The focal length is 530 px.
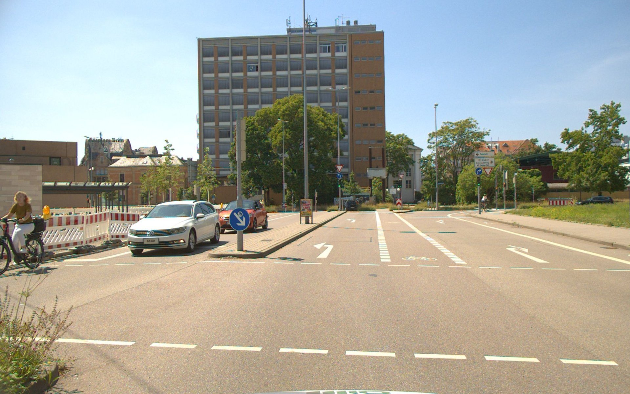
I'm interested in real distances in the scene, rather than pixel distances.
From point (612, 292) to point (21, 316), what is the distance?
8.64 m

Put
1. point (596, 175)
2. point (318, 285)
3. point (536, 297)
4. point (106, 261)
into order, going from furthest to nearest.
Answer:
point (596, 175), point (106, 261), point (318, 285), point (536, 297)

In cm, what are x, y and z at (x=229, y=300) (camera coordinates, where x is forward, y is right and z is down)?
(811, -139, 156)

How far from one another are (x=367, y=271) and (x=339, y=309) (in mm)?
3862

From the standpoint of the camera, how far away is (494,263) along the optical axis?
1272 cm

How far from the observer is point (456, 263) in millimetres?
12580

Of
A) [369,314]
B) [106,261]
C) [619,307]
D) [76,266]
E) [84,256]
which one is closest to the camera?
[369,314]

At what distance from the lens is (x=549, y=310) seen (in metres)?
7.45

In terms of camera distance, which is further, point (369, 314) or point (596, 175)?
point (596, 175)

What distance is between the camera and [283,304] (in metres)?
7.69

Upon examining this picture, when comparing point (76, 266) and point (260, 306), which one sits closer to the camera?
point (260, 306)

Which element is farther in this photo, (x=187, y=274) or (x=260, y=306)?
(x=187, y=274)

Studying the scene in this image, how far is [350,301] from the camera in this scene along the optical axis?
315 inches

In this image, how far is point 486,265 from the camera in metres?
12.3

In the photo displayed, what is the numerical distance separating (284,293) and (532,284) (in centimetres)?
455

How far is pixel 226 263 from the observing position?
12.3 metres

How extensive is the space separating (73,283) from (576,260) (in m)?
11.7

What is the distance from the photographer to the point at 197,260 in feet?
44.1

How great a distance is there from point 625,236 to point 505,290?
13.3 meters

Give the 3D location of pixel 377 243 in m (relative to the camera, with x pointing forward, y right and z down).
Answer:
(18.29, 1.98, 1.62)

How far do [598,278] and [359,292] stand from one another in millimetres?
5088

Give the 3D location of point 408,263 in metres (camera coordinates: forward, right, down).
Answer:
(12.57, 2.10, 1.58)

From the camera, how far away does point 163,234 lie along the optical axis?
15082mm
